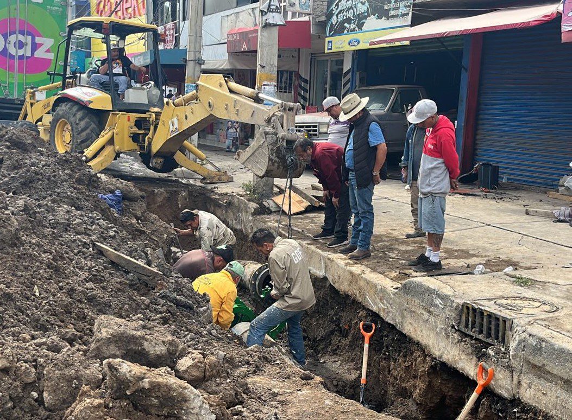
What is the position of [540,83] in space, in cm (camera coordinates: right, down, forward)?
(469, -233, 1140)

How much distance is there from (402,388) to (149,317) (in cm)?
246

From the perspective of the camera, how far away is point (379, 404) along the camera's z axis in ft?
19.9

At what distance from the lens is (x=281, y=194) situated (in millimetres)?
10320

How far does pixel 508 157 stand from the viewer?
12.1 m

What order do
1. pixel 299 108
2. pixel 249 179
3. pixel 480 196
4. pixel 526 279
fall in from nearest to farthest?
1. pixel 526 279
2. pixel 299 108
3. pixel 480 196
4. pixel 249 179

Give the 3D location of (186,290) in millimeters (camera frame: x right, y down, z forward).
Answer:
(-1013, 818, 6258)

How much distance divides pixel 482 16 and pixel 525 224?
4.43 m

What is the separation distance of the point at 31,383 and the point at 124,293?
203 cm

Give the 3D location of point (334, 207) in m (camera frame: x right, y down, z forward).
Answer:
(0.63, -0.04, 7.95)

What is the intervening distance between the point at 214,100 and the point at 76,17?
18.6 m

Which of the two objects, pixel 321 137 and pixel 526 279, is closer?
pixel 526 279

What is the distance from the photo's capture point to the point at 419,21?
12680mm

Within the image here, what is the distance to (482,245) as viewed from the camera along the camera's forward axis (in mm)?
7254

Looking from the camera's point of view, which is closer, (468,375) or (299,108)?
(468,375)

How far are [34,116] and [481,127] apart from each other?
30.9 ft

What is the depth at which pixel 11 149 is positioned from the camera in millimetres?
10180

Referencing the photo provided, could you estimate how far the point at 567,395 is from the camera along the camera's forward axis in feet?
13.2

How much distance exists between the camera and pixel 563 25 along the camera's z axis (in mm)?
8625

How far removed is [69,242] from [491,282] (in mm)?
4109

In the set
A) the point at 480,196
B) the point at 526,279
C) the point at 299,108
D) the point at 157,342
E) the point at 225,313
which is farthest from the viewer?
the point at 480,196

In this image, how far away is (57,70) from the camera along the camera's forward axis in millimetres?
16719
